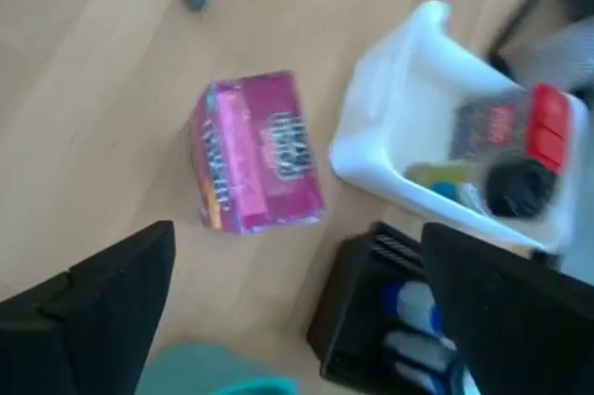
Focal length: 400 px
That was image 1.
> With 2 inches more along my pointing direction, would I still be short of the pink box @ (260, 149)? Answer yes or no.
yes
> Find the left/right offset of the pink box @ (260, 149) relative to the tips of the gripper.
left 0.5 inches
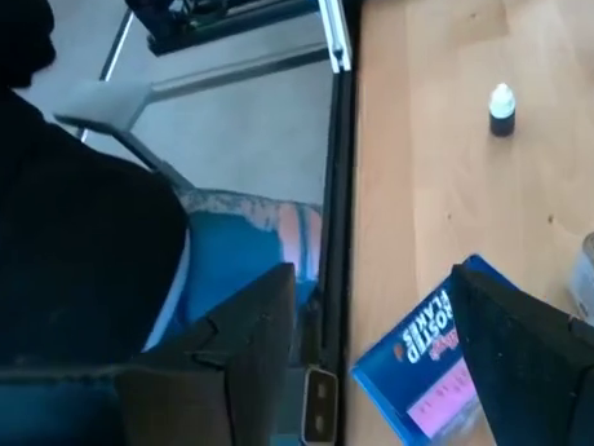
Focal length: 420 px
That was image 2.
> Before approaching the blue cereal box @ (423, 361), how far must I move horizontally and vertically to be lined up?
right 0.9 inches, down 2.2 inches
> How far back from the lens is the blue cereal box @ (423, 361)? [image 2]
6.4 inches
